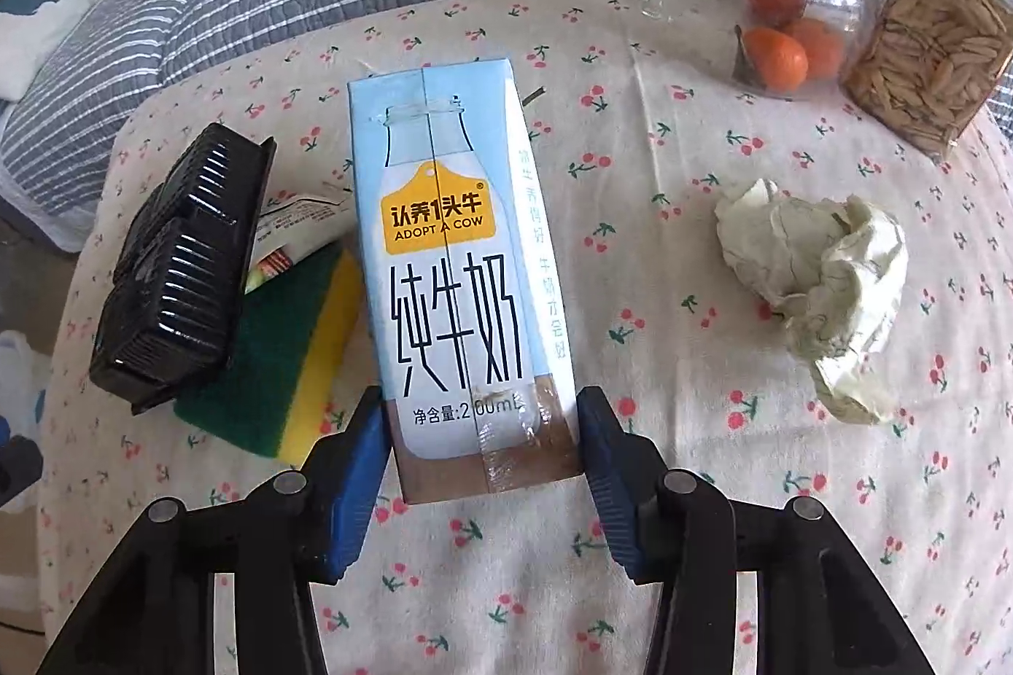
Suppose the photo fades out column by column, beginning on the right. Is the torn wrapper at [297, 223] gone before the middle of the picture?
No.

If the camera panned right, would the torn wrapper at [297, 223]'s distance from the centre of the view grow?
Yes.

